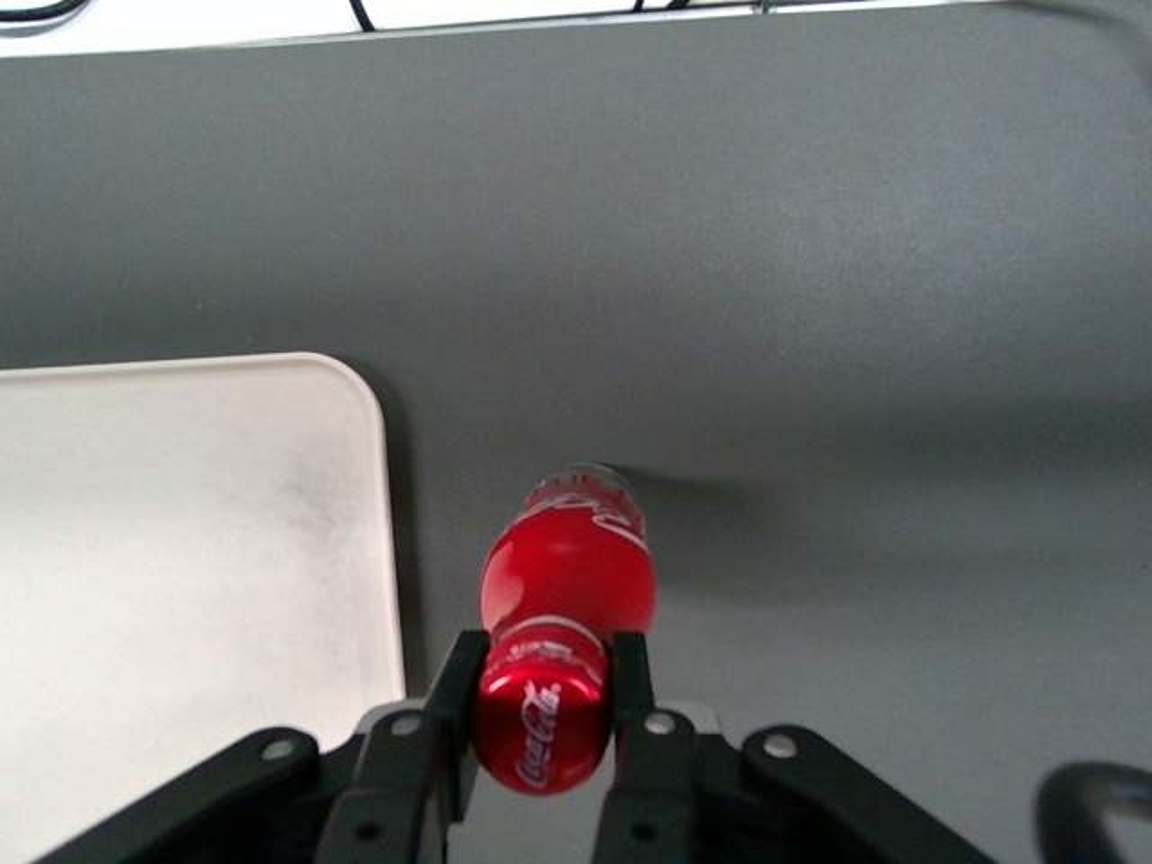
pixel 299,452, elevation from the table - 0.00m
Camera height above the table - 0.30m
